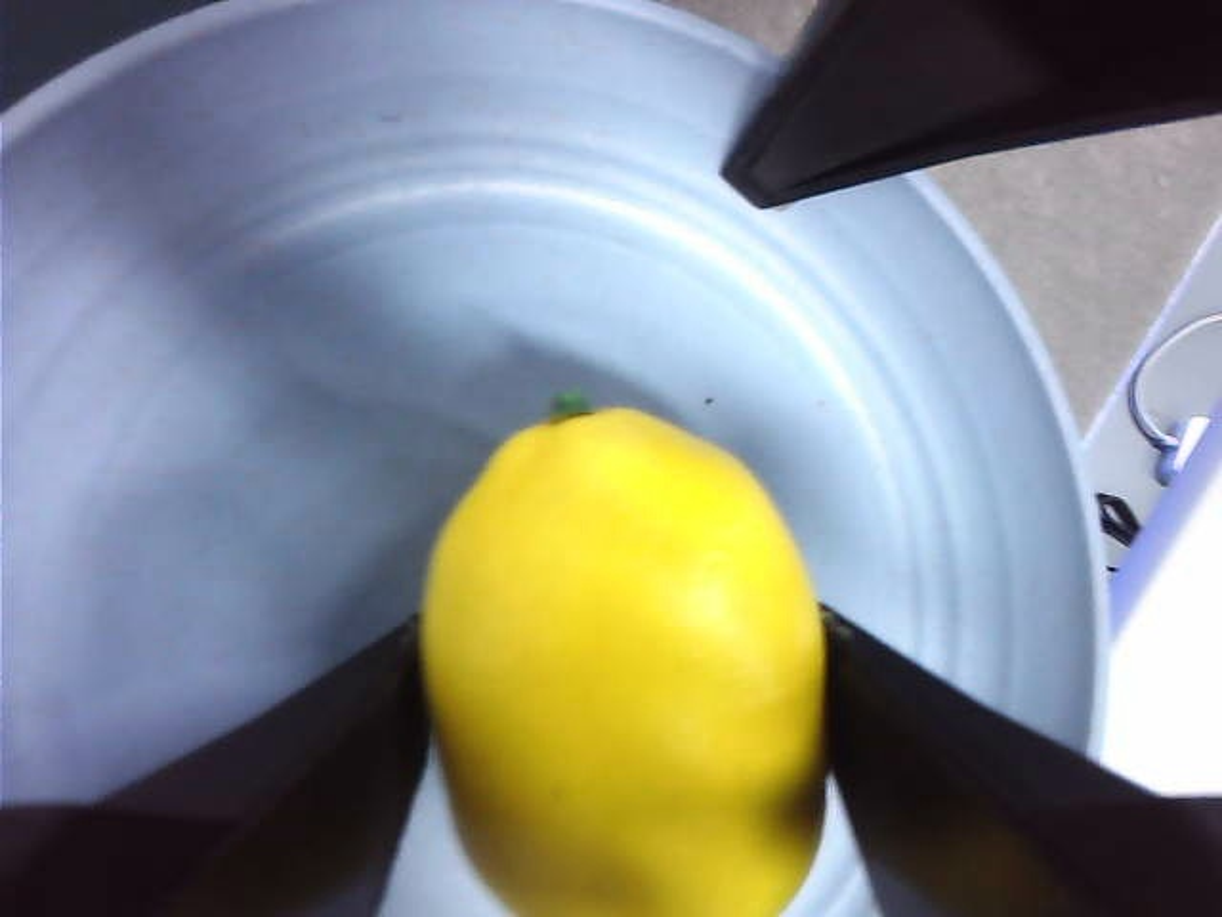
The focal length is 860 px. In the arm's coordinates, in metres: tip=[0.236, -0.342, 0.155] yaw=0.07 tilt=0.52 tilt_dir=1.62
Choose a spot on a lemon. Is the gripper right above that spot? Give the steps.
Lemon: at (621, 660)
Spot straight below the gripper: (625, 635)
Gap right in the image ≈ -0.001 m
Gap up in the image ≈ -0.002 m
Image right, in the arm's axes = (cos(yaw), sin(yaw)) = (cos(0.07), sin(0.07)) = (0.998, 0.070)
Image up, in the arm's axes = (-sin(yaw), cos(yaw)) = (-0.070, 0.998)
Move = gap right × image right + gap up × image up = -0.001 × (0.998, 0.070) + (-0.002) × (-0.070, 0.998) = (-0.001, -0.002) m
Target = tip + move = (0.236, -0.342) + (-0.001, -0.002) = (0.235, -0.344) m
Length of the move = √((-0.001)² + (-0.002)²) = 0.002 m
Lined up (within 0.02 m)? 0.002 < 0.02, so yes
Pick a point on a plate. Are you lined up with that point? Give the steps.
Plate: at (270, 383)
Spot straight below the gripper: (625, 635)
Gap right in the image ≈ -0.067 m
Gap up in the image ≈ 0.046 m
Image right, in the arm's axes = (cos(yaw), sin(yaw)) = (cos(0.07), sin(0.07)) = (0.998, 0.070)
Image up, in the arm's axes = (-sin(yaw), cos(yaw)) = (-0.070, 0.998)
Move = gap right × image right + gap up × image up = -0.067 × (0.998, 0.070) + 0.046 × (-0.070, 0.998) = (-0.070, 0.041) m
Target = tip + move = (0.236, -0.342) + (-0.070, 0.041) = (0.166, -0.301) m
Length of the move = √((-0.070)² + 0.041²) = 0.081 m
Lined up (within 0.02 m)? 0.081 ≥ 0.02, so no
